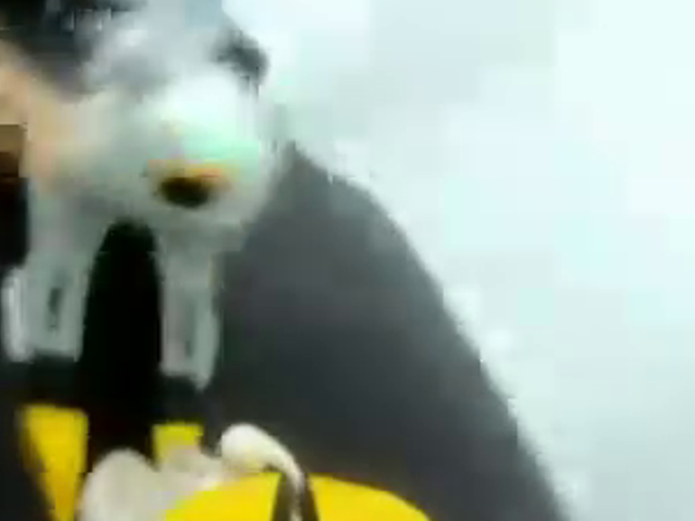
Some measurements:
Prompt: How much greater is the camera distance to pixel [317, 47] than to pixel [386, 478]? (Unit: centimeters) Number only.
Response: 86.7

Prompt: Estimate the distance that separates pixel [386, 478] and pixel [599, 199]. (Unit: centimeters) Number only.
Response: 48.6

Prompt: From the viewpoint of this shot, is pixel [65, 404] under 30 centimetres away?
Response: yes

Prompt: Would pixel [225, 213] be farther from the viewpoint than pixel [599, 199]?
Response: no

Prompt: More than 50 centimetres between the camera and pixel [460, 174]?
Response: yes

Prompt: Say how far pixel [460, 174] is from pixel [225, 213]. (Unit: centimeters) Number only.
Response: 65.1

Prompt: Work out how far pixel [472, 107] is from the camera's viewpoint. (Unit: centimeters) Number only.
Response: 79.8

